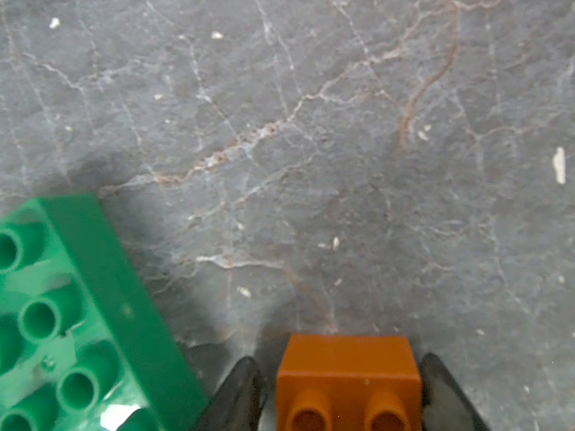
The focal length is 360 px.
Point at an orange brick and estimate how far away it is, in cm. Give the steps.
Location: (346, 379)
Edges: (276, 413), (420, 413)
Size in pixels = 420 − 276 = 144 px
Physical size ≈ 3.1 cm
Depth = focal length × physical size / size in pixels = 360 × 3.1 / 144 = 7.8 cm
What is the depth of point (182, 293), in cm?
10.0
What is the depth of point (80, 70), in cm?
10.2
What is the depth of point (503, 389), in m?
0.097
